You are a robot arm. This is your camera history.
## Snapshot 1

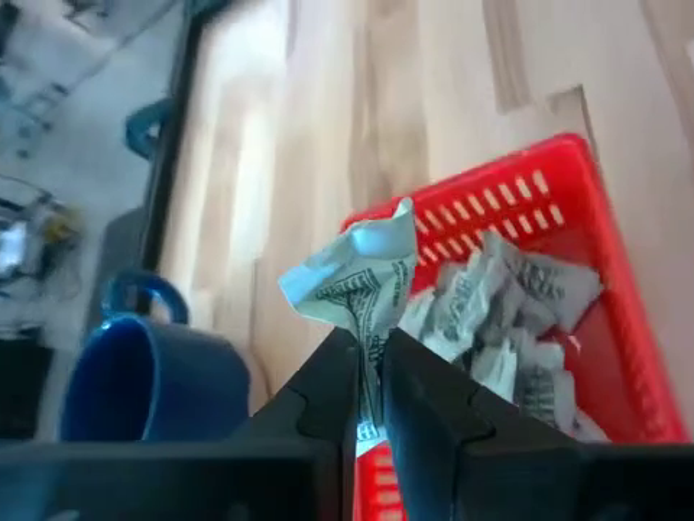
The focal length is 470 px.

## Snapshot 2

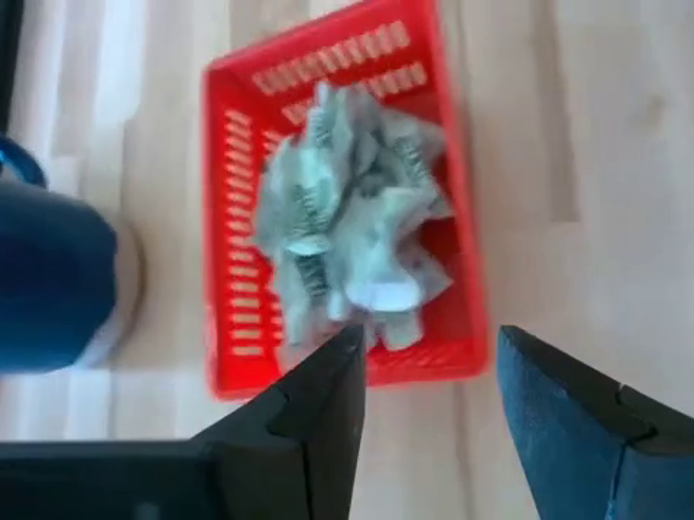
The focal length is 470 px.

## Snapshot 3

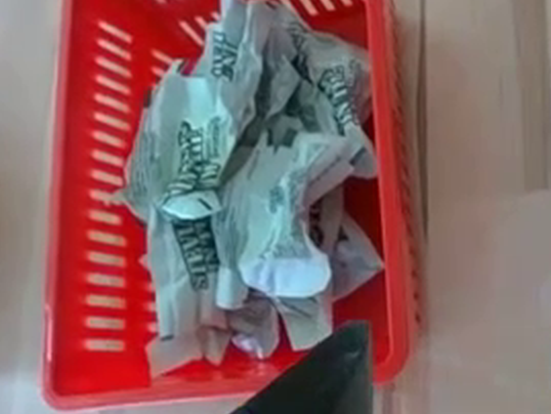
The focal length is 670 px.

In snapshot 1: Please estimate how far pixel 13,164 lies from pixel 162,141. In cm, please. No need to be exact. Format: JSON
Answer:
{"answer_cm": 388}
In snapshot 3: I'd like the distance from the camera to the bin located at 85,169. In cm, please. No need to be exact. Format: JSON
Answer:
{"answer_cm": 23}
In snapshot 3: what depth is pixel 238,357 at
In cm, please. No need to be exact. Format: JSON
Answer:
{"answer_cm": 22}
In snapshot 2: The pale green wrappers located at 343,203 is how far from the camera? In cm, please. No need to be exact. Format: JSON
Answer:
{"answer_cm": 20}
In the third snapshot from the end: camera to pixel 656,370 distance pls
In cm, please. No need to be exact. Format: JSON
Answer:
{"answer_cm": 14}
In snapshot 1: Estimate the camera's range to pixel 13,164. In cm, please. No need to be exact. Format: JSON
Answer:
{"answer_cm": 347}
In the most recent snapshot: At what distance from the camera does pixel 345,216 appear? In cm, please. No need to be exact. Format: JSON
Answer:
{"answer_cm": 23}
